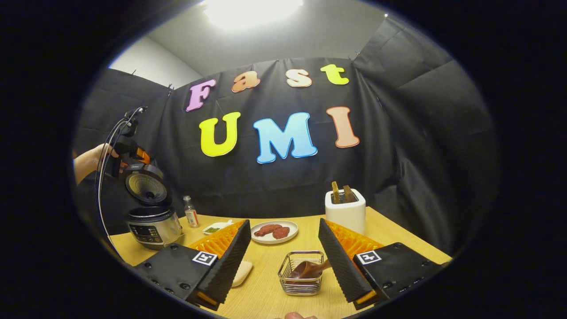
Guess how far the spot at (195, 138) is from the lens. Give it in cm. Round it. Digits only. 85
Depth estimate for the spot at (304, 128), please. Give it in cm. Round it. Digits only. 80
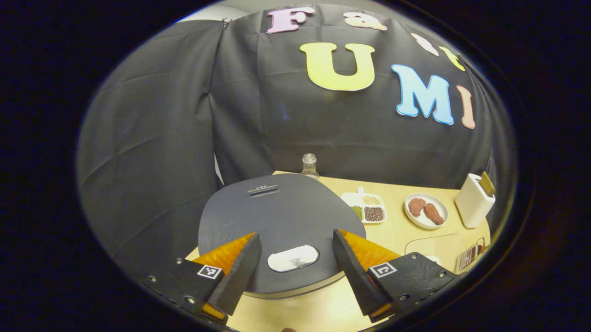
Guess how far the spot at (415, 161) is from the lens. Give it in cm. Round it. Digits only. 53
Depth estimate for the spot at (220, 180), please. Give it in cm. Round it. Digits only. 74
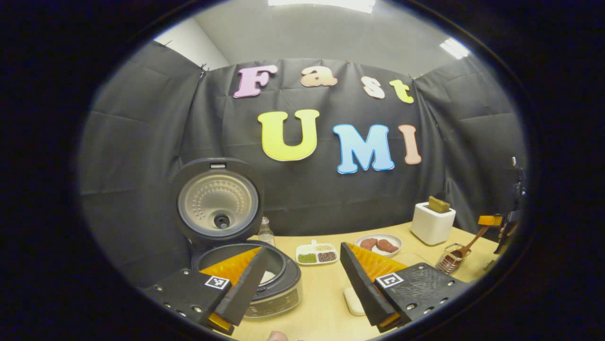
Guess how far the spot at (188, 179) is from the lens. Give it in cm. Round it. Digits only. 28
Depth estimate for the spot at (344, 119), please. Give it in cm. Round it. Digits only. 90
